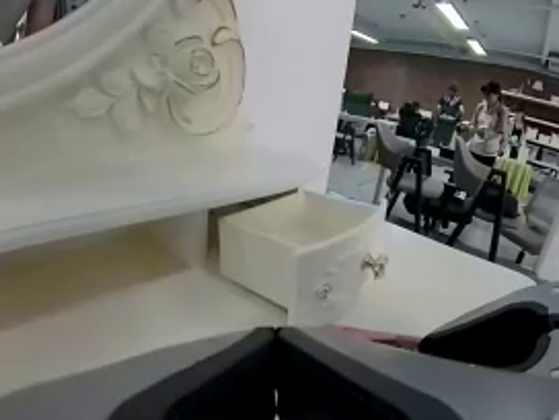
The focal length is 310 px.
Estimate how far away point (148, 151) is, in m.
0.322
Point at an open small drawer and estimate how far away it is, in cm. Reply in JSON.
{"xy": [305, 256], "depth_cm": 20.6}
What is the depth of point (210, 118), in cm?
36.8
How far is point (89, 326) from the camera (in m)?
0.202
